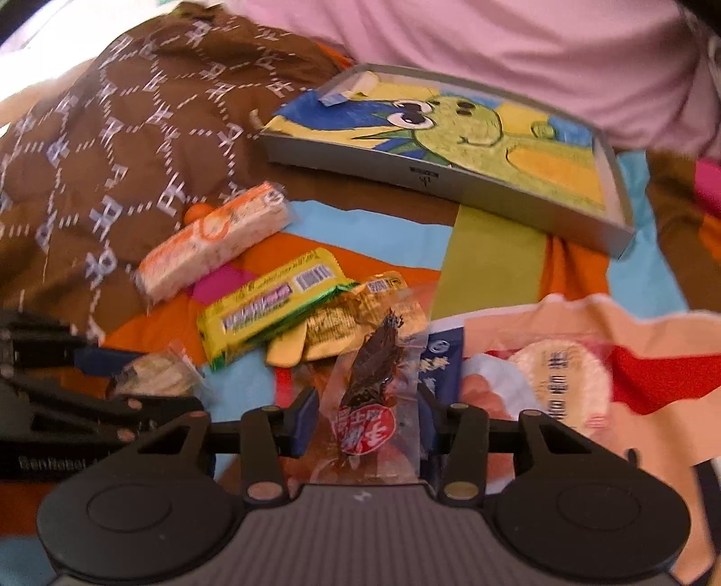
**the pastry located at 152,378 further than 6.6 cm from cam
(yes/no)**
yes

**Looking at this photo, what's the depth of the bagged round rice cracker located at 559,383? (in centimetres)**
Looks like 16.3 cm.

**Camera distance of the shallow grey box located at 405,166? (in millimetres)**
Around 245 mm.

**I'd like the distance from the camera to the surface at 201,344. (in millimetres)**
Close to 206 mm.

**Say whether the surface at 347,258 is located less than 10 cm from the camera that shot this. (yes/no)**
no

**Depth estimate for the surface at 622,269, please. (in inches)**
8.4 in, roughly.

